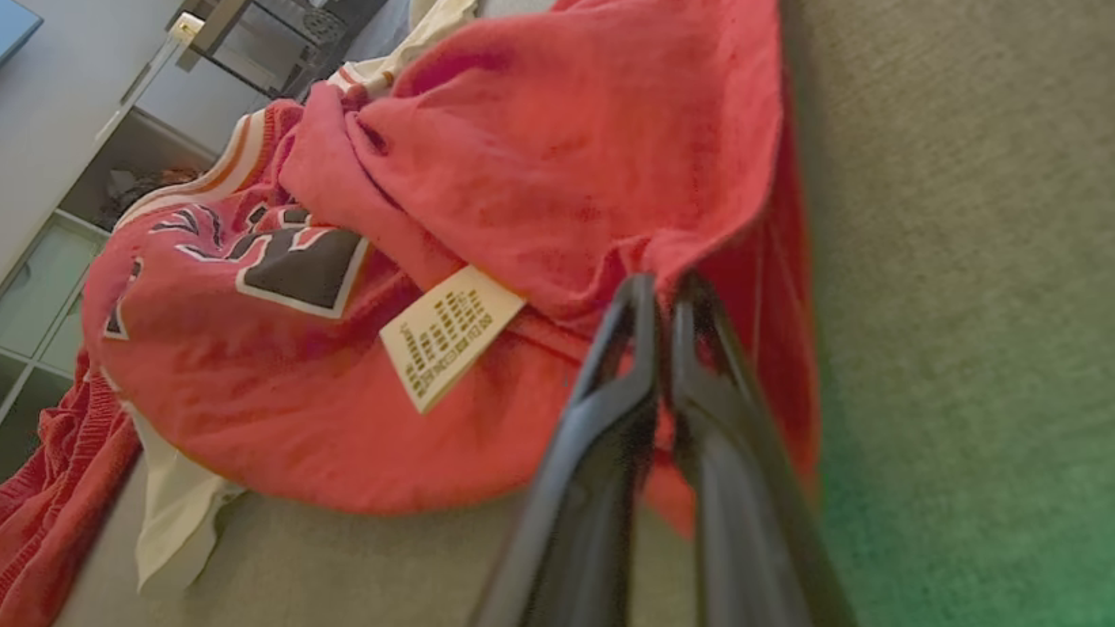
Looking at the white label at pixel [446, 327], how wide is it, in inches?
~1.0 in
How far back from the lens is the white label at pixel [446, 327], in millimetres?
~137 mm
